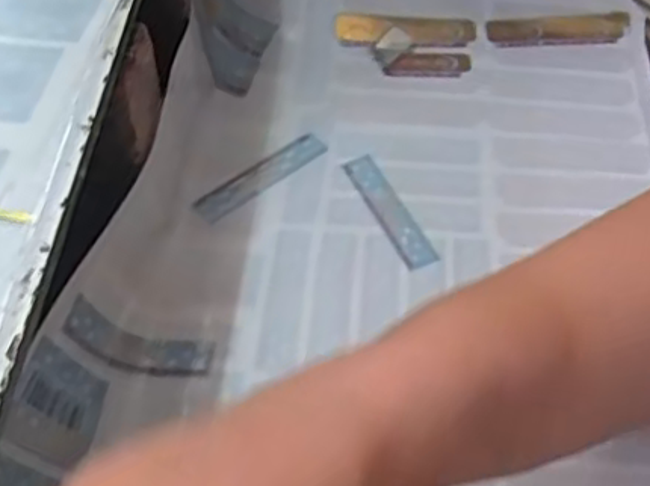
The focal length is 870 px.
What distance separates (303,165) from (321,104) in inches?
1.84

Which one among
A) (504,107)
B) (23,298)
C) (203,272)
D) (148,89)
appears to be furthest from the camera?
(504,107)

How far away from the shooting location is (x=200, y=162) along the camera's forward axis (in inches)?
19.32

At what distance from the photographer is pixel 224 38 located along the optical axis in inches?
21.33

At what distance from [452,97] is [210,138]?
15.1cm

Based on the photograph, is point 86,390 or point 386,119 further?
point 386,119

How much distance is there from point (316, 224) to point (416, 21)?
0.572ft

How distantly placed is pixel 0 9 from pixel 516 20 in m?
0.32

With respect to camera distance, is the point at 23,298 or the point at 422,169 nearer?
the point at 23,298

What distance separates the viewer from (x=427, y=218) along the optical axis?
47.8 cm

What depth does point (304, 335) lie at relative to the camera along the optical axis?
44.0 cm

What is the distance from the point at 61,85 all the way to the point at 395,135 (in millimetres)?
214

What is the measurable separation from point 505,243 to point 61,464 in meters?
0.24

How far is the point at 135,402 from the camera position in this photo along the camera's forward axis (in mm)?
424

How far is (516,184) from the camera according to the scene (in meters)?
0.49

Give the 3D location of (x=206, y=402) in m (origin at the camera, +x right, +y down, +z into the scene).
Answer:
(-0.055, 0.074, 0.425)

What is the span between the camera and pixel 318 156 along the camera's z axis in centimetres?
50.7

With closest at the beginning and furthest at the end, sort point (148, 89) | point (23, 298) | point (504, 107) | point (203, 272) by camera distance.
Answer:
point (23, 298) → point (148, 89) → point (203, 272) → point (504, 107)

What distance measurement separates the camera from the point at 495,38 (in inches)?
22.20

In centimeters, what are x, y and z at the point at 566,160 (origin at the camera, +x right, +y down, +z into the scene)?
(14.2, -4.8, 50.0)

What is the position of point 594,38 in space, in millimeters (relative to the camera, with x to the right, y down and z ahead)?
(180, -136, 557)

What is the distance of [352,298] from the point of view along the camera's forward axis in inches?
17.89

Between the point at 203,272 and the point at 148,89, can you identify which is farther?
the point at 203,272
